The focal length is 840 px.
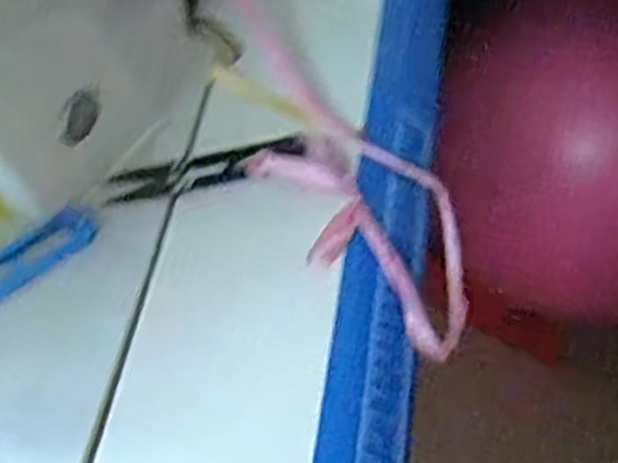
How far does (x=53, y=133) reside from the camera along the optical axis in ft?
1.229

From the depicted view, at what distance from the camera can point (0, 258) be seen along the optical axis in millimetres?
394

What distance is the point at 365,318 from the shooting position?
38.8 centimetres

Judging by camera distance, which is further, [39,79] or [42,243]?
[42,243]

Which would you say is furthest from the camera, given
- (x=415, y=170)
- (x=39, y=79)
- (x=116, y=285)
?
(x=415, y=170)

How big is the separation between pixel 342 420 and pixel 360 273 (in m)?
0.072

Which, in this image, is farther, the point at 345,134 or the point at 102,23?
the point at 345,134

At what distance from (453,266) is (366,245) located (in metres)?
0.056

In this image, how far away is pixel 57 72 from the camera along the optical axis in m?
0.363

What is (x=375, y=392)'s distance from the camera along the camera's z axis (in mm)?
372

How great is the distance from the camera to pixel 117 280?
15.43 inches

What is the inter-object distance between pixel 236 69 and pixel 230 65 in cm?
1.1

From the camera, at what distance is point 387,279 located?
1.313 ft

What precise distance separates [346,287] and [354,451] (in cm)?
7.7

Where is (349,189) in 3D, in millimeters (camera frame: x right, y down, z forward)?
(20, -21, 417)

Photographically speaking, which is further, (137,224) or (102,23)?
(137,224)

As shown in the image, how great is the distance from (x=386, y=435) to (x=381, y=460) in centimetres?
1.1

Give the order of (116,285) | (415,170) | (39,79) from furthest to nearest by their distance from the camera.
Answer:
(415,170)
(116,285)
(39,79)

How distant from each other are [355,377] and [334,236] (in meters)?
0.068

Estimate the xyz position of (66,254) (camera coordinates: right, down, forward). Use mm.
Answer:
(-113, 11, 401)

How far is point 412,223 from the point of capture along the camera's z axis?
16.65 inches

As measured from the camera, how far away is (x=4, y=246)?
0.399 m

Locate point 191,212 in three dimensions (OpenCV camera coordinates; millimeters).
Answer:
(-57, -9, 416)
